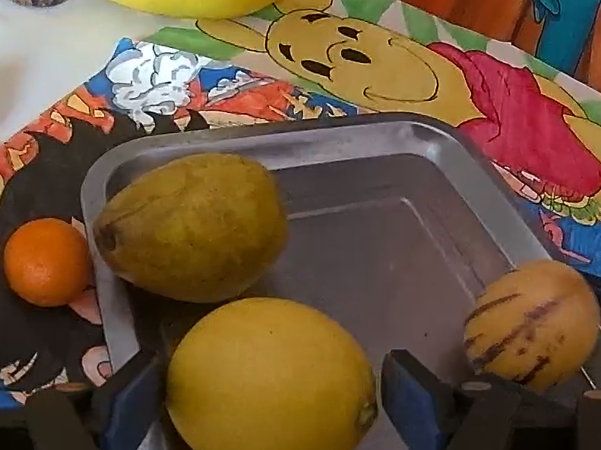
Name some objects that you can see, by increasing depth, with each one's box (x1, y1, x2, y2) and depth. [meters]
brown striped pepino melon: [464, 260, 601, 392], 0.174 m
orange fruit: [3, 218, 92, 307], 0.188 m

